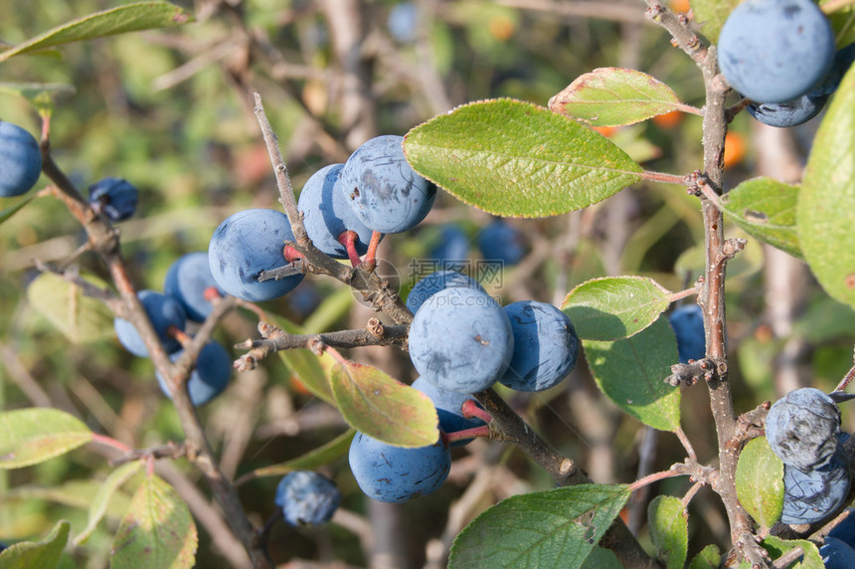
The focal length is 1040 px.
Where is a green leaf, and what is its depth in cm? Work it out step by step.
Location: (519, 159)
Edges: (404, 143), (638, 175)
Span in the image = √((638 - 404)² + (175 - 143)²) = 236 px
True span ≈ 2.8 cm
Depth = focal length · true span / span in the image = 1040 · 2.8 / 236 = 12.3 cm
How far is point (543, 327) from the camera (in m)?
0.125
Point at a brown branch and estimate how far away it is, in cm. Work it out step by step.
Location: (306, 340)
Edges: (237, 346), (408, 332)
Span in the image = √((408 - 237)² + (346 - 332)²) = 172 px
True span ≈ 2.0 cm
Depth = focal length · true span / span in the image = 1040 · 2.0 / 172 = 12.1 cm
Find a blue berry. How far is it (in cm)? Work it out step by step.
Location: (461, 340)
Edges: (428, 297), (494, 382)
Span in the image = √((494 - 428)² + (382 - 297)²) = 108 px
True span ≈ 1.2 cm
Depth = focal length · true span / span in the image = 1040 · 1.2 / 108 = 11.6 cm
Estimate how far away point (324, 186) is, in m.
0.133
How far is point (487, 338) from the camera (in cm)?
11.8
